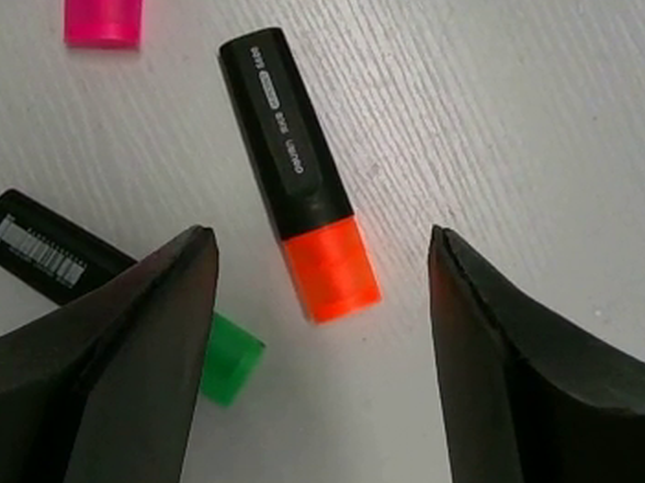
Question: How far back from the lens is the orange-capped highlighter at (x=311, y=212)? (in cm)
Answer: 25.1 centimetres

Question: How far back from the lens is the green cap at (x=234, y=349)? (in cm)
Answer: 24.7 centimetres

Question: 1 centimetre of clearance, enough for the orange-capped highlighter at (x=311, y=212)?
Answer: No

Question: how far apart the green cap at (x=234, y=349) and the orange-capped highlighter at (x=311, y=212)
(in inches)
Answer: 2.1 inches

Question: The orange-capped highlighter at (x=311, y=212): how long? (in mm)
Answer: 103 millimetres

